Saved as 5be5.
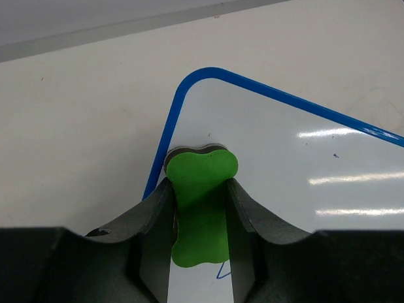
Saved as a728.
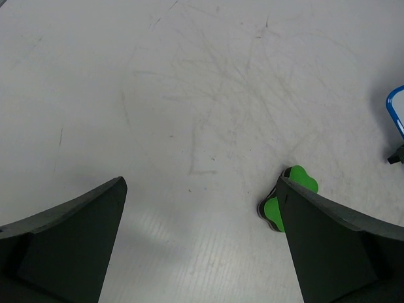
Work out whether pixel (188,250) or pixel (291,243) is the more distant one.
pixel (188,250)

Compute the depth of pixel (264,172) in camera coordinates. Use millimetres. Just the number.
286

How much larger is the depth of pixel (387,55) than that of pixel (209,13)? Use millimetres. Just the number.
74

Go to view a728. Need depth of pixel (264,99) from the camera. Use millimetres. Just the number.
312

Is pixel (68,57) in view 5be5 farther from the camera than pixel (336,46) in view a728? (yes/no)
no

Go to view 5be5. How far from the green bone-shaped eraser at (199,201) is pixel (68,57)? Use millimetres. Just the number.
237

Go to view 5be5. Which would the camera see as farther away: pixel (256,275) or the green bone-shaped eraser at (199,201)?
green bone-shaped eraser at (199,201)

